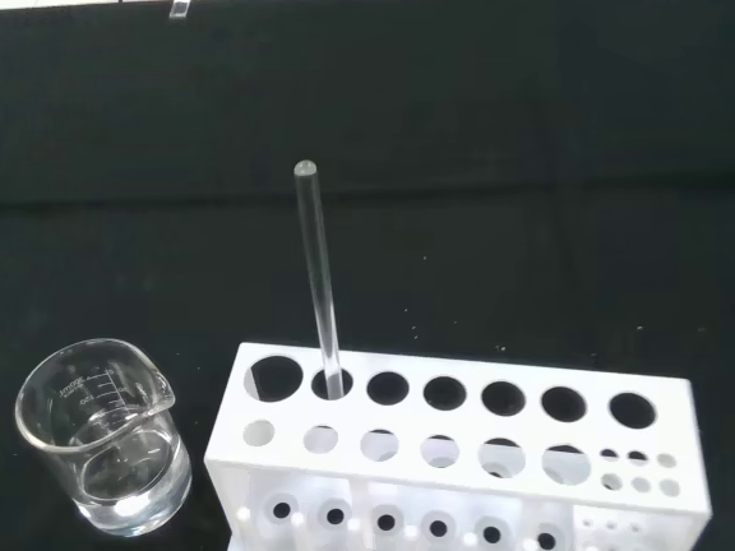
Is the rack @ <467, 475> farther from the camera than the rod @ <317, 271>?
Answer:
Yes
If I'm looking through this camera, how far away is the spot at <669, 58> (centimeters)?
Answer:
72.6cm
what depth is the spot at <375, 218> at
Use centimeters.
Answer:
60.2cm
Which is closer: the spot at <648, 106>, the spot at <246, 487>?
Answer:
The spot at <246, 487>
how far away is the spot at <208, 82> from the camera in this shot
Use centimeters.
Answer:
74.3cm
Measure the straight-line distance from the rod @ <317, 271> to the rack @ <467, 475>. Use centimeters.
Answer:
12.2cm
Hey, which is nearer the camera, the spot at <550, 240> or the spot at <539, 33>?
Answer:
The spot at <550, 240>
